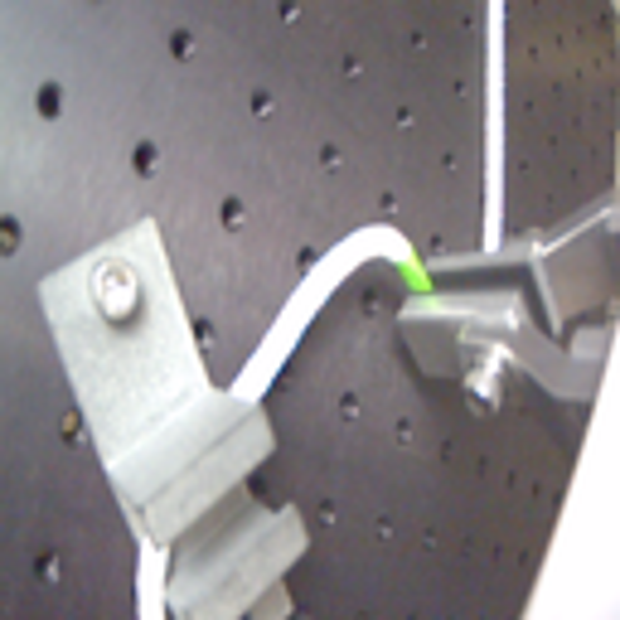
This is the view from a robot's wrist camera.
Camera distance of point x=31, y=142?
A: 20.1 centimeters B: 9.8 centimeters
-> B: 9.8 centimeters
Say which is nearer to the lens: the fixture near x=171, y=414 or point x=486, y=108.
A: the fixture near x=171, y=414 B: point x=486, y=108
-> A: the fixture near x=171, y=414
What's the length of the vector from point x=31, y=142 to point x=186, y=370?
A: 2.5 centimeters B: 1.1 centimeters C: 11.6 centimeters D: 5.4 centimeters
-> D: 5.4 centimeters
